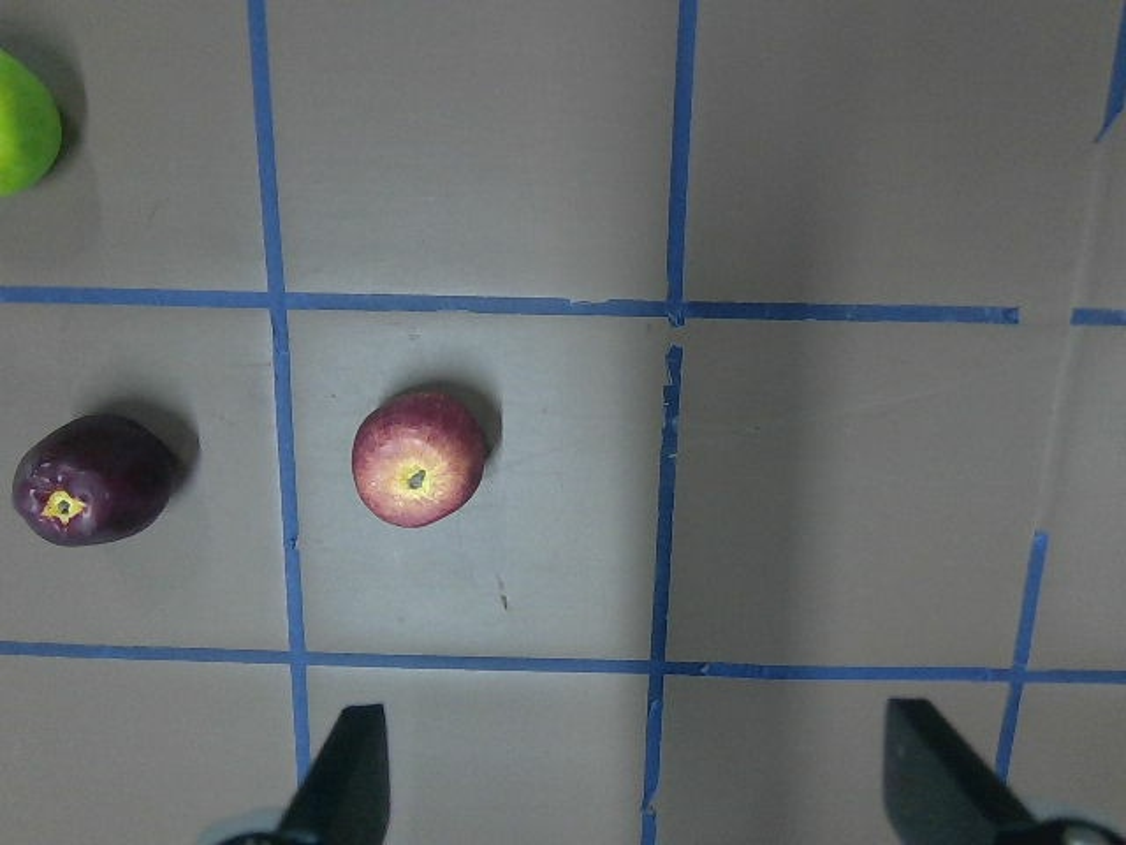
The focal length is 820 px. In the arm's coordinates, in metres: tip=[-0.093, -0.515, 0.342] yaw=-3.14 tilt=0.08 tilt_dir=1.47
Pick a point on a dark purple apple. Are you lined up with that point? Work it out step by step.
Dark purple apple: at (92, 481)
Where the gripper would land: (596, 407)
Gap right in the picture ≈ -0.275 m
Gap up in the picture ≈ -0.022 m
Picture right, in the arm's axes = (cos(yaw), sin(yaw)) = (cos(-3.14), sin(-3.14)) = (-1.000, -0.002)
Picture up, in the arm's axes = (-sin(yaw), cos(yaw)) = (0.002, -1.000)
Move = gap right × picture right + gap up × picture up = -0.275 × (-1.000, -0.002) + (-0.022) × (0.002, -1.000) = (0.275, 0.023) m
Target = tip + move = (-0.093, -0.515) + (0.275, 0.023) = (0.182, -0.492) m
Length of the move = √(0.275² + 0.023²) = 0.276 m
Lined up (within 0.02 m)? 0.276 ≥ 0.02, so no
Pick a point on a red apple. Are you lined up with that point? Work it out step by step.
Red apple: at (417, 481)
Where the gripper would land: (596, 407)
Gap right in the picture ≈ -0.100 m
Gap up in the picture ≈ -0.029 m
Picture right, in the arm's axes = (cos(yaw), sin(yaw)) = (cos(-3.14), sin(-3.14)) = (-1.000, -0.002)
Picture up, in the arm's axes = (-sin(yaw), cos(yaw)) = (0.002, -1.000)
Move = gap right × picture right + gap up × picture up = -0.100 × (-1.000, -0.002) + (-0.029) × (0.002, -1.000) = (0.100, 0.029) m
Target = tip + move = (-0.093, -0.515) + (0.100, 0.029) = (0.007, -0.486) m
Length of the move = √(0.100² + 0.029²) = 0.104 m
Lined up (within 0.02 m)? 0.104 ≥ 0.02, so no
